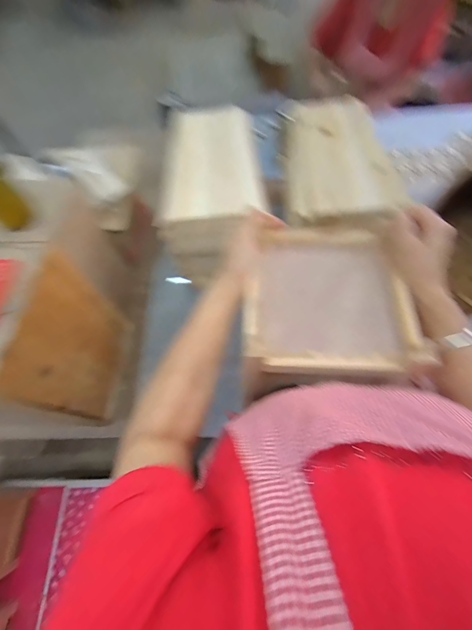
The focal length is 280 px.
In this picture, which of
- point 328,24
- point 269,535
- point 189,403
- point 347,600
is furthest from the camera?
point 328,24

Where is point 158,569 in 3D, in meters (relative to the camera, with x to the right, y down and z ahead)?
(-0.041, 0.134, 0.146)

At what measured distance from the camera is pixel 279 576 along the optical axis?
0.135 metres

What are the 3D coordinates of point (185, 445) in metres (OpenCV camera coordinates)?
(-0.054, 0.139, 0.296)

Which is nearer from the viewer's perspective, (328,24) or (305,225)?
(305,225)

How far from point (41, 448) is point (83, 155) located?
3.732 ft

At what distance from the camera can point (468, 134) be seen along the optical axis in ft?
3.490

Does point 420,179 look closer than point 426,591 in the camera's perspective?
No

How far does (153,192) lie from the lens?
98.2cm

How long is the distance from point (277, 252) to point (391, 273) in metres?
0.157

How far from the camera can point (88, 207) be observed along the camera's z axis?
72.4 centimetres

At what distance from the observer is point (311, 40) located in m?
1.361

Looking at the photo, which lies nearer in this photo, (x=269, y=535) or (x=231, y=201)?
(x=269, y=535)

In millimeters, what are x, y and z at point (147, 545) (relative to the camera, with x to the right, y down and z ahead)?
(-49, 128, 154)

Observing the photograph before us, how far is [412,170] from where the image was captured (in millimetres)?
1027

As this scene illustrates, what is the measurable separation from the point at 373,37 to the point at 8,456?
2.091 m

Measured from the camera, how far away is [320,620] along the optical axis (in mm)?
121

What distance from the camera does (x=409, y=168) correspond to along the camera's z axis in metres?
1.027

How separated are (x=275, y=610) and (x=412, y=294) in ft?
1.158

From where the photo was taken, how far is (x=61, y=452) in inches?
47.25

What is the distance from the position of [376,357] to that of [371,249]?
0.522 ft

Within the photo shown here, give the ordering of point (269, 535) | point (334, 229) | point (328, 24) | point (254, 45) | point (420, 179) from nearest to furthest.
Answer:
point (269, 535) → point (334, 229) → point (420, 179) → point (328, 24) → point (254, 45)

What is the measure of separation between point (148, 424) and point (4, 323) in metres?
0.368
